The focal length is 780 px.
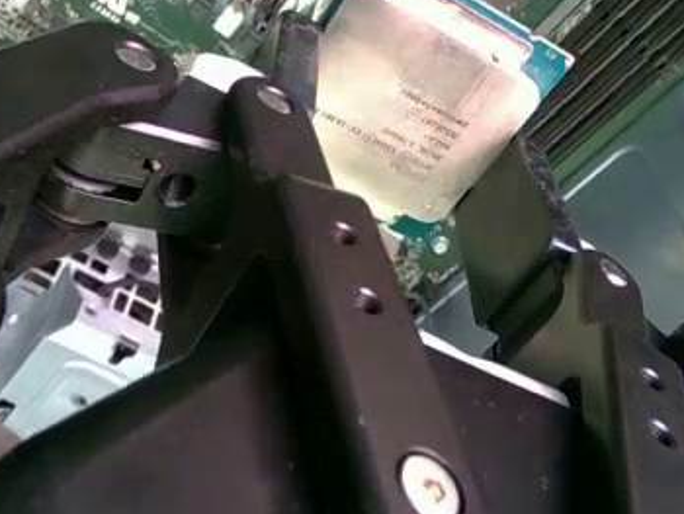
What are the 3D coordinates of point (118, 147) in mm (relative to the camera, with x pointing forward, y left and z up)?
(102, 30, 15)

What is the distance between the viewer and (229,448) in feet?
0.227

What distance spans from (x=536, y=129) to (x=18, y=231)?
23.4 cm

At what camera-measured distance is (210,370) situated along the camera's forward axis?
0.248 feet

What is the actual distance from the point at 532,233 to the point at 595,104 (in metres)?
0.173

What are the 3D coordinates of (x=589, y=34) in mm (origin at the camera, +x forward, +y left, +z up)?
(269, -89, 80)

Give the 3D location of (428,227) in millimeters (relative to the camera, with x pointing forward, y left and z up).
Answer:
(170, -19, 7)

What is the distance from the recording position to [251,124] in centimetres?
10.5

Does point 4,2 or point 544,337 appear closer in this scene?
point 544,337

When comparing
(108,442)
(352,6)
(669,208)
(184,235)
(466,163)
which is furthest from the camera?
(669,208)

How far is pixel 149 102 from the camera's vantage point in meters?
0.103

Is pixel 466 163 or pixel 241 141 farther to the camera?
pixel 466 163

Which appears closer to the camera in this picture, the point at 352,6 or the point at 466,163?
the point at 352,6

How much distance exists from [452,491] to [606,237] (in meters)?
0.232

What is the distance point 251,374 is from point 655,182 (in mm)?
234

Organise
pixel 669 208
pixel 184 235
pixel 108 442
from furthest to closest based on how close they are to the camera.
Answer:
pixel 669 208, pixel 184 235, pixel 108 442

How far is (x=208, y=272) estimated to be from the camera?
0.103 m

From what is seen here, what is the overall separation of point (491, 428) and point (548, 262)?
0.171 ft

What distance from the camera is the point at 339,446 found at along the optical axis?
2.67 inches

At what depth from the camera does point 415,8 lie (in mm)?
137

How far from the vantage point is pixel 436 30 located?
13.8cm

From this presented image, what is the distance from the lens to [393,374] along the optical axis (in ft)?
0.248

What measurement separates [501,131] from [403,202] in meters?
0.026
